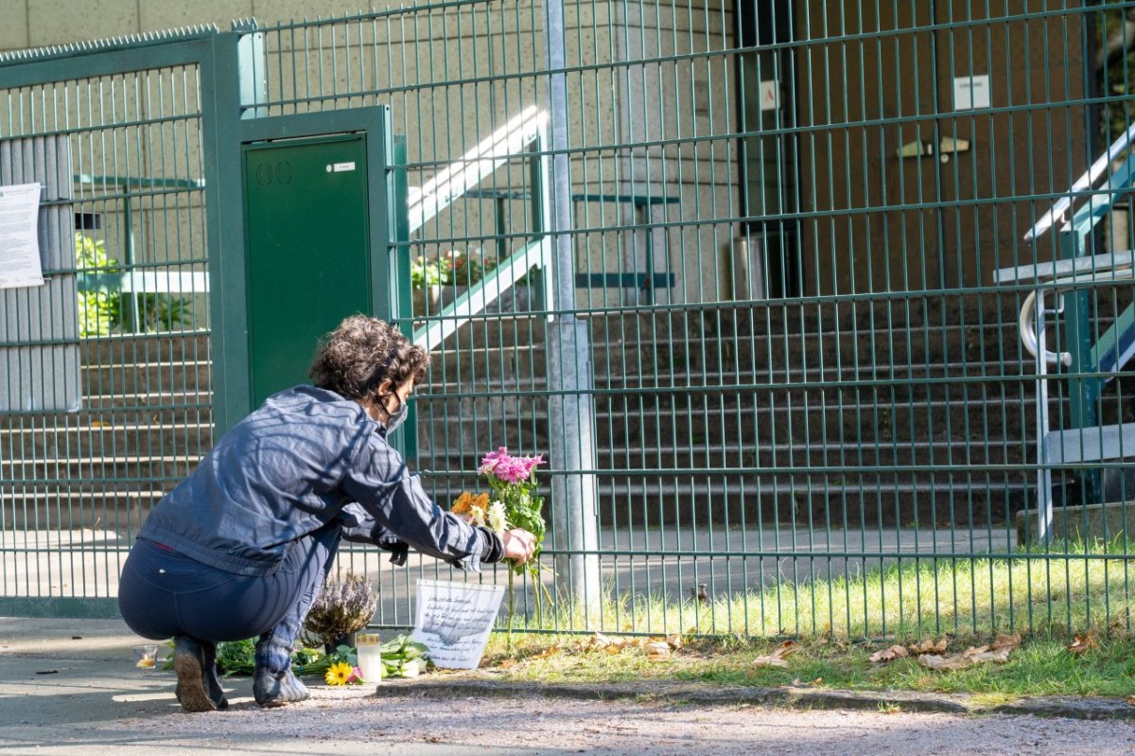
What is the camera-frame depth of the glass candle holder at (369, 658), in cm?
1057.0
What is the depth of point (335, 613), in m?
11.000
